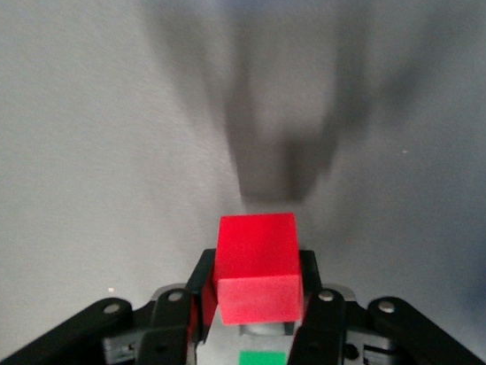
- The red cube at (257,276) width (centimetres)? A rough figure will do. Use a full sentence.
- In reality, the red cube at (257,276) is 3 cm wide.
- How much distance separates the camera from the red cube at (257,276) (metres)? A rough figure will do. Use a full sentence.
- The red cube at (257,276) has a depth from the camera of 0.13 m.
